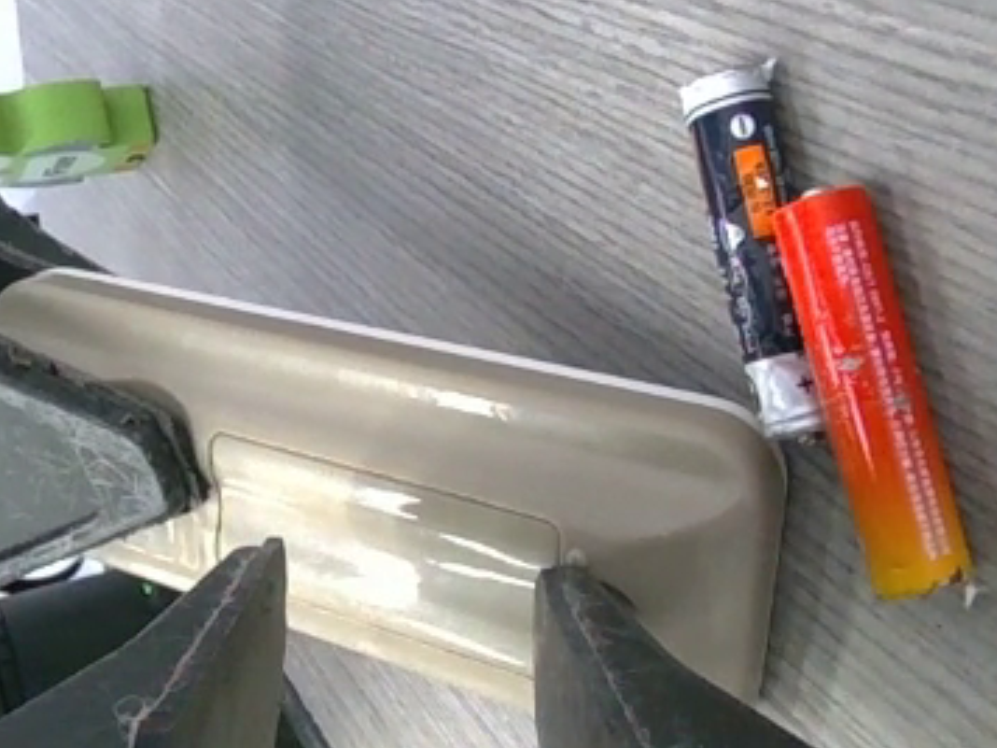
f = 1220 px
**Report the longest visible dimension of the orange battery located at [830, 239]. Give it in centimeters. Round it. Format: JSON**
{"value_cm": 4}

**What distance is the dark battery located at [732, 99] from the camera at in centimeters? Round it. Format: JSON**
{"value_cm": 13}

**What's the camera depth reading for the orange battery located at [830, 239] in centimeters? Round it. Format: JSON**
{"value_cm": 12}

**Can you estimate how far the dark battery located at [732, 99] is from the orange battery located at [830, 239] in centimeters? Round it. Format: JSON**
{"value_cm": 2}

